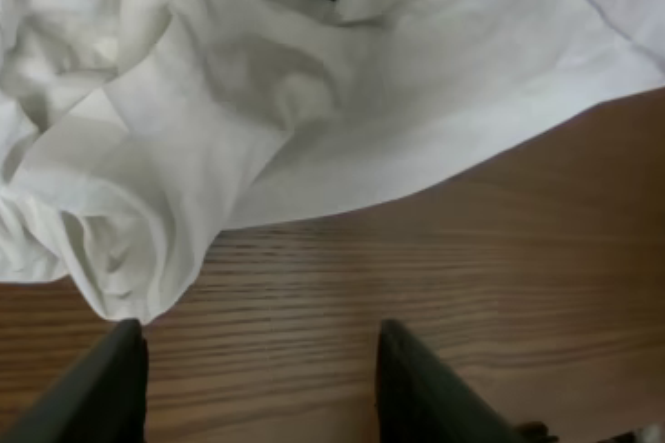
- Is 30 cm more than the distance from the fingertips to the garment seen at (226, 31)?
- Yep
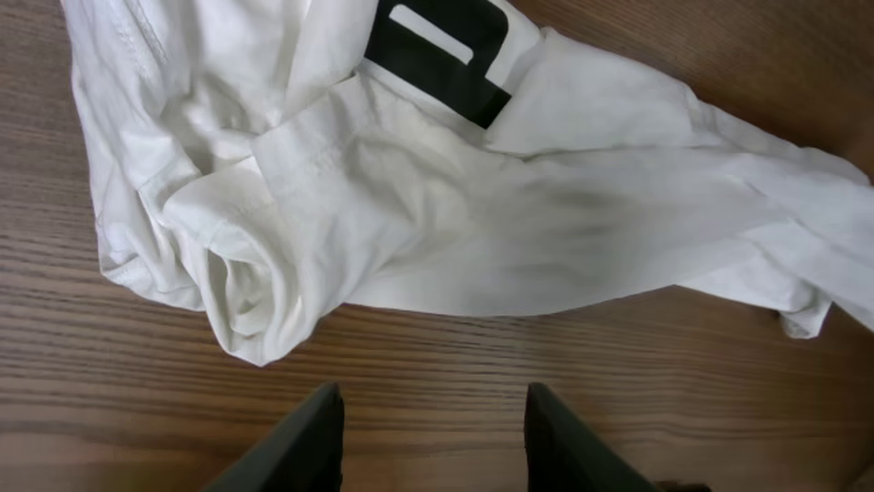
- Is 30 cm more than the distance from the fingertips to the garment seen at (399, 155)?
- Yep
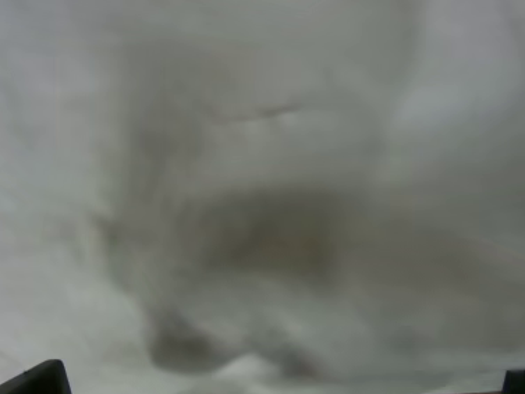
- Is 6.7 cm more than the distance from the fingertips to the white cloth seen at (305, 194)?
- Yep
